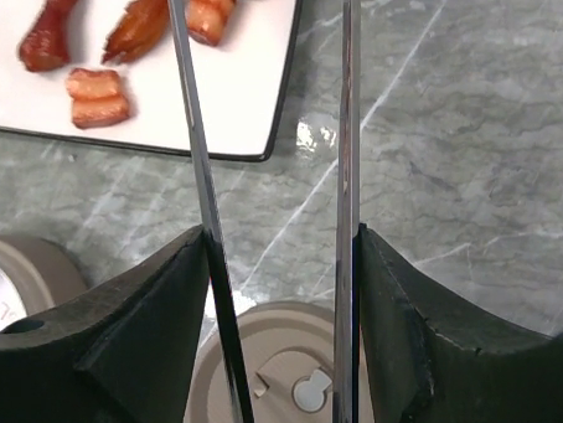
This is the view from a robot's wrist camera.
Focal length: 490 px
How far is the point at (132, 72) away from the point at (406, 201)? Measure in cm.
17.8

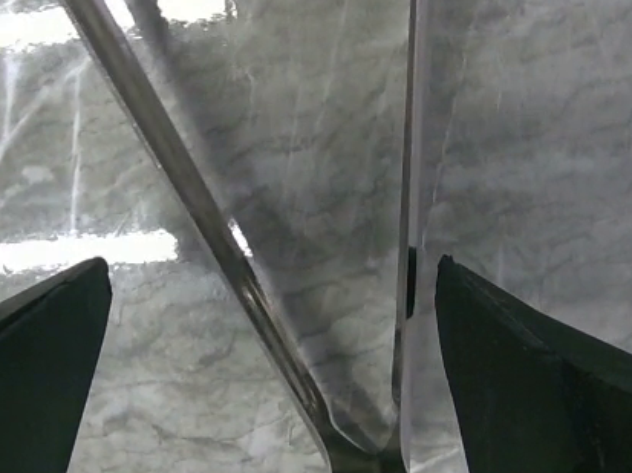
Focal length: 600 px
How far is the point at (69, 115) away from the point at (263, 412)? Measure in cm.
10.5

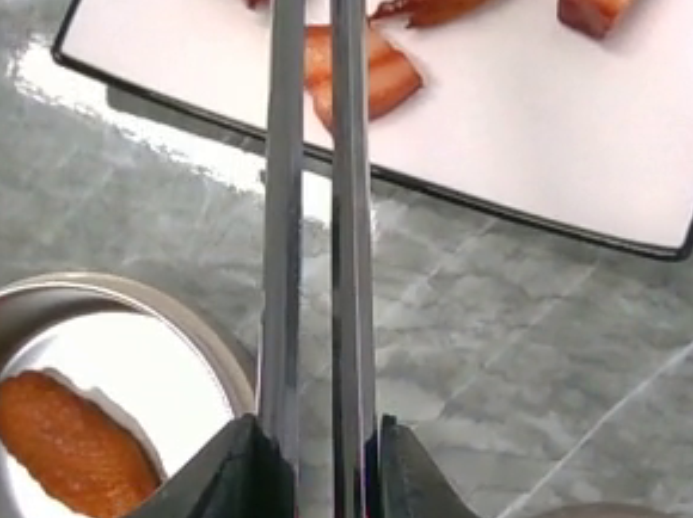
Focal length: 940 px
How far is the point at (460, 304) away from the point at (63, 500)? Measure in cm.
14.4

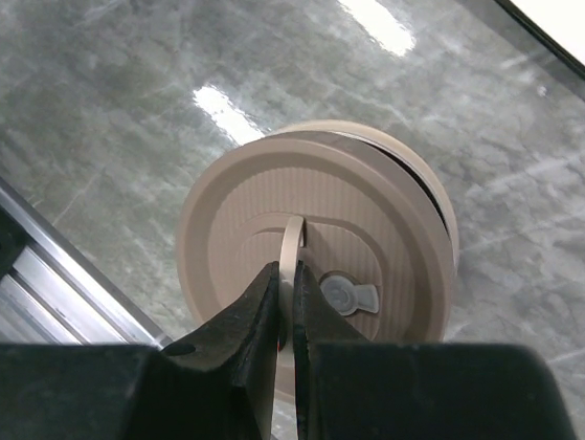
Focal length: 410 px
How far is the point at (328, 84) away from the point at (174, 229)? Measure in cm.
12.5

